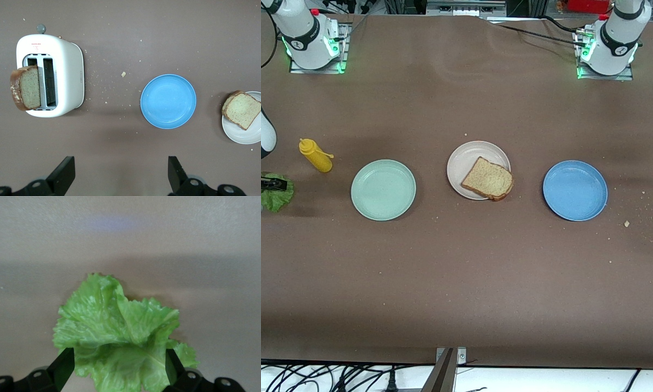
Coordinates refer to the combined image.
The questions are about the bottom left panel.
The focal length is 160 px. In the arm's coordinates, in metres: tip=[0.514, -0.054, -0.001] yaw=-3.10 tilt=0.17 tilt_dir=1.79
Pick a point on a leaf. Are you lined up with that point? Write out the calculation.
Leaf: at (122, 334)
Going straight down, the gripper lands at: (121, 352)
Error right in the image ≈ 0.002 m
Error up in the image ≈ 0.024 m
Image right, in the arm's axes = (cos(yaw), sin(yaw)) = (cos(-3.10), sin(-3.10)) = (-0.999, -0.042)
Image up, in the arm's axes = (-sin(yaw), cos(yaw)) = (0.042, -0.999)
Move = error right × image right + error up × image up = 0.002 × (-0.999, -0.042) + 0.024 × (0.042, -0.999) = (-0.001, -0.024) m
New position = tip + move = (0.514, -0.054) + (-0.001, -0.024) = (0.513, -0.078) m
Distance to move = √((-0.001)² + (-0.024)²) = 0.024 m
Lined up (within 0.02 m)? 0.024 ≥ 0.02, so no
